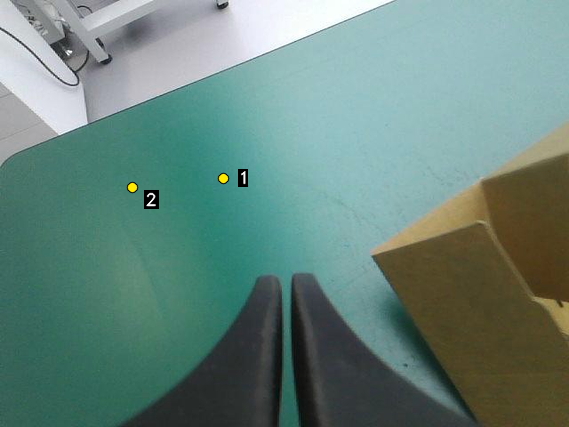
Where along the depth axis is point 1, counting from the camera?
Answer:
0.523 meters, roughly.
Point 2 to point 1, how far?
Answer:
Somewhere around 0.117 meters.
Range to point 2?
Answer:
I'd say 0.545 meters.
